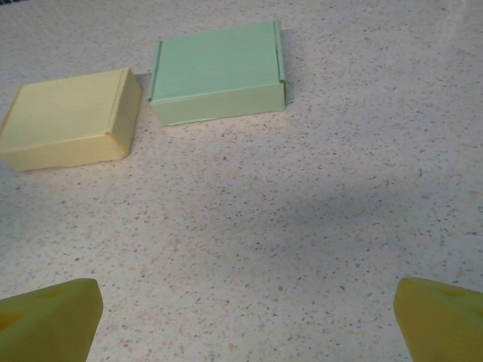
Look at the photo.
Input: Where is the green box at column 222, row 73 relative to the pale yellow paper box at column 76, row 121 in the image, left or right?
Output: Right
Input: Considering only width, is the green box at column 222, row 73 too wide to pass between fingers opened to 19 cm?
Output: No
